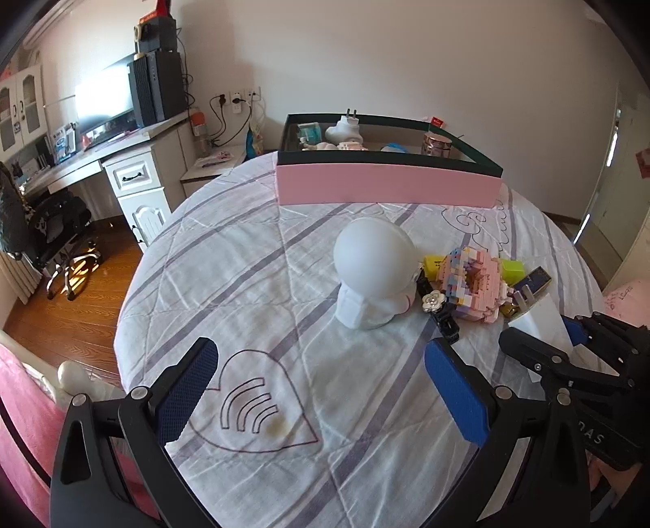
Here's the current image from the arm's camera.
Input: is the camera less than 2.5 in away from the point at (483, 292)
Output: No.
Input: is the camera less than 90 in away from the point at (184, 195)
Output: Yes.
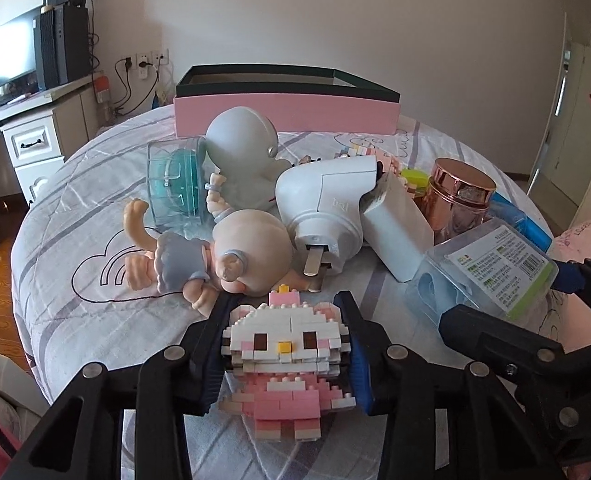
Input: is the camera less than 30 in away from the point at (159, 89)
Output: No.
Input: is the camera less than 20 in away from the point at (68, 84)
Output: No.
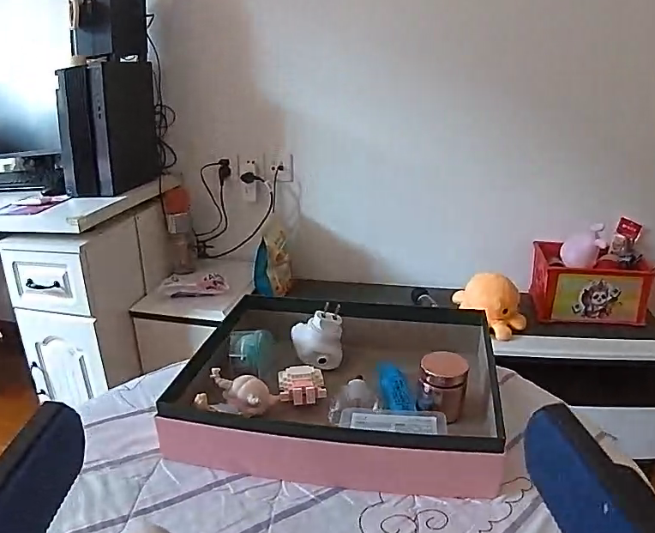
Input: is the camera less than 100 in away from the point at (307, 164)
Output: Yes.
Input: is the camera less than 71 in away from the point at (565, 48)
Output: Yes.
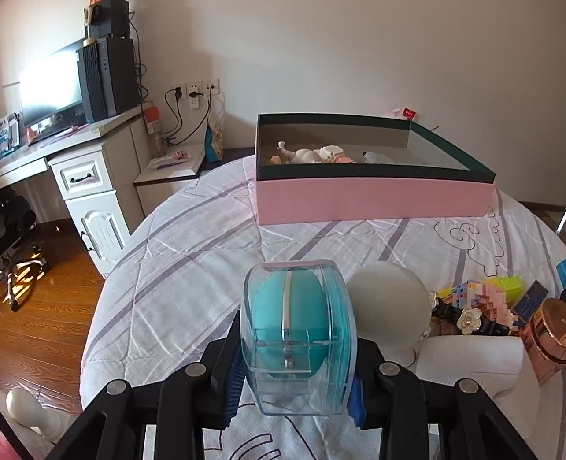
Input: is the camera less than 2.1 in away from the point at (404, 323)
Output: No.
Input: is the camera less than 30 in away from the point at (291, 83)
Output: No.
